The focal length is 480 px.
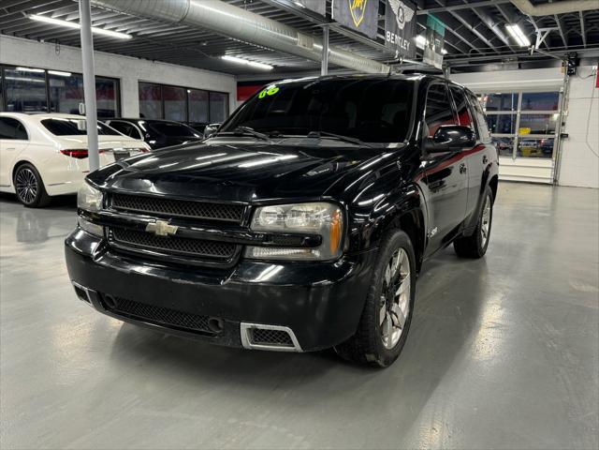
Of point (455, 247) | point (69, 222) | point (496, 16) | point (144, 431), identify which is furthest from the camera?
point (496, 16)

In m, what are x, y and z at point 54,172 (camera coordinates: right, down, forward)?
(-3.41, -0.74, 6.74)

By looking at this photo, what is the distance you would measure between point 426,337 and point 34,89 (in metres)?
13.6

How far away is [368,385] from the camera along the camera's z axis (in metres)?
2.24

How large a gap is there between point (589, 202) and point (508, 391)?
9488 millimetres

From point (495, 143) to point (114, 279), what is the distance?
4003 millimetres

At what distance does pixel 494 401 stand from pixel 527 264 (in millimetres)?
2786

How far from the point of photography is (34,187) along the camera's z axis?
7102 mm

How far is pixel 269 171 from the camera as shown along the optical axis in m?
2.11

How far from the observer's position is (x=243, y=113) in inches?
133

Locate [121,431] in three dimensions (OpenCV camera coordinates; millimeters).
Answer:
(-690, 798, 1872)

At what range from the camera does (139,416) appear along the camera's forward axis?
198 cm

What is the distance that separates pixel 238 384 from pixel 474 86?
15.1 metres

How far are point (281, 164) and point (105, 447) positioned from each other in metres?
1.33

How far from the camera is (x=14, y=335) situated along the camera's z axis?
2.74 meters

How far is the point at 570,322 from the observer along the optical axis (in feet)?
10.3

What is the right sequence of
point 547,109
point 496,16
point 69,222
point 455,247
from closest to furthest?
point 455,247, point 69,222, point 496,16, point 547,109

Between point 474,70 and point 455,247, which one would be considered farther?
point 474,70

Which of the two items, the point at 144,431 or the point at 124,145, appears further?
the point at 124,145

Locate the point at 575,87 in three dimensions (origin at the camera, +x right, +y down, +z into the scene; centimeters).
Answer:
(772, -384, 1356)

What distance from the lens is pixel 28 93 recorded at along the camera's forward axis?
12.9 metres

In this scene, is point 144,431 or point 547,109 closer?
point 144,431

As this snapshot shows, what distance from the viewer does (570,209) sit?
8.78 meters
